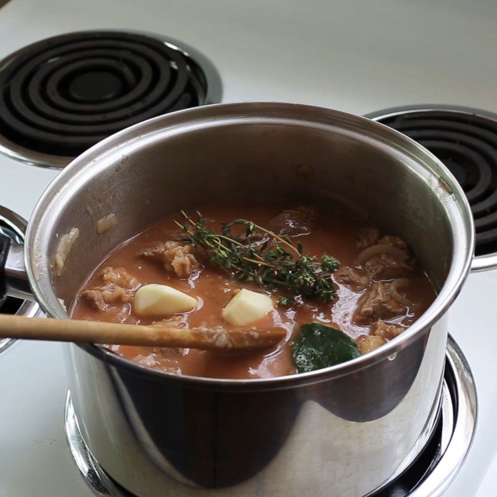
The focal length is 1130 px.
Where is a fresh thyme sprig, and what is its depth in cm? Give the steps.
Pixel: (264, 258)
Endpoints: (176, 223), (333, 286)
Span in pixels = √((333 - 176)² + (286 - 223)²) = 169 px
Physical span ≈ 8.2 cm
Distance from the camera = focal length × physical span / span in pixels = 1130 × 8.2 / 169 = 54.8 cm
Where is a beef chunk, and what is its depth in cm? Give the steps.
Pixel: (112, 289)
Endpoints: (86, 300), (135, 278)
Span in pixels = √((135 - 86)² + (300 - 278)²) = 54 px
Physical span ≈ 2.6 cm
Distance from the camera = focal length × physical span / span in pixels = 1130 × 2.6 / 54 = 54.4 cm
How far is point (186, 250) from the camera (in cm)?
55.4
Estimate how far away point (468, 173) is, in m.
0.605
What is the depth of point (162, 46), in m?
0.705
